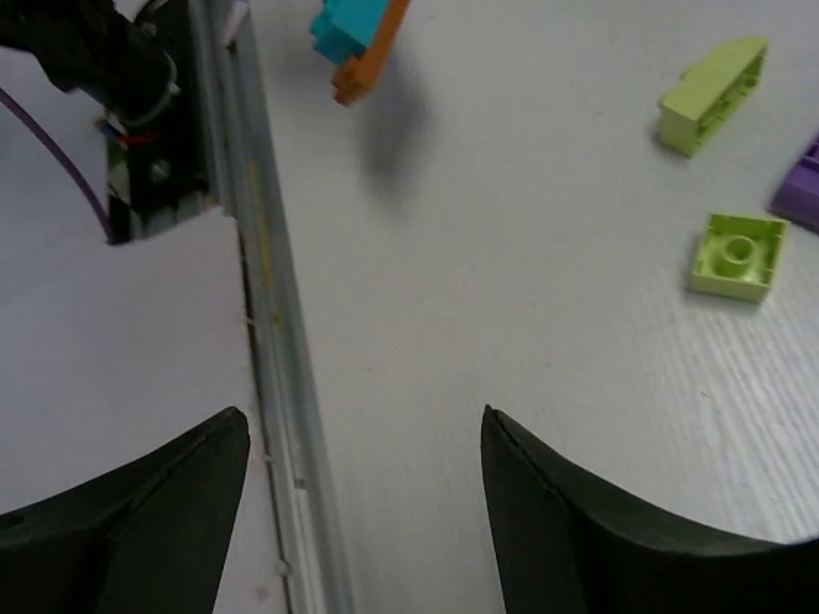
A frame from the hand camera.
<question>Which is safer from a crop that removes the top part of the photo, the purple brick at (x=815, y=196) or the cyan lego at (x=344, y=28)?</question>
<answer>the purple brick</answer>
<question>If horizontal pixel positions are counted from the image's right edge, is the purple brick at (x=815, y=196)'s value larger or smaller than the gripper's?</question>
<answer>smaller</answer>
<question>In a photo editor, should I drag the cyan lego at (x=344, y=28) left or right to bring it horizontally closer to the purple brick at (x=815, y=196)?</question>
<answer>right</answer>
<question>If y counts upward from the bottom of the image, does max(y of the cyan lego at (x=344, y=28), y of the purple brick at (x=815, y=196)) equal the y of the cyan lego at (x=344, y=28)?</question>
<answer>yes</answer>
